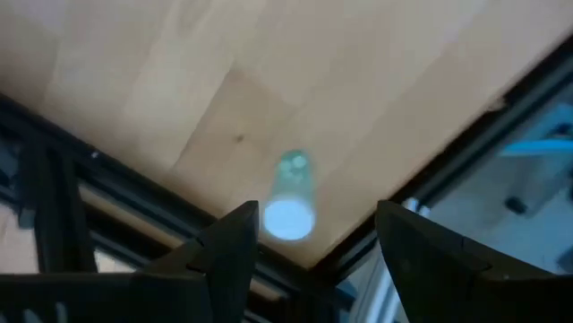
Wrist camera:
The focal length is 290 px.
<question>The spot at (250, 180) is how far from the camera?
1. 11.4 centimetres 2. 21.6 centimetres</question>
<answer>2. 21.6 centimetres</answer>
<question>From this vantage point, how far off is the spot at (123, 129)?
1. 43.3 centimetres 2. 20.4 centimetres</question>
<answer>2. 20.4 centimetres</answer>
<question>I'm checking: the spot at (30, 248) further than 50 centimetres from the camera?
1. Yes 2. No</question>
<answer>2. No</answer>
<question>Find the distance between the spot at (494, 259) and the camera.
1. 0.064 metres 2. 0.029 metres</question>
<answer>1. 0.064 metres</answer>
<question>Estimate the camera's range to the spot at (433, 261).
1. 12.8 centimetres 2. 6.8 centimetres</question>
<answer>2. 6.8 centimetres</answer>
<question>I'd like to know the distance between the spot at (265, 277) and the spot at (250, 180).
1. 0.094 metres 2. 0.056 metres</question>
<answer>1. 0.094 metres</answer>
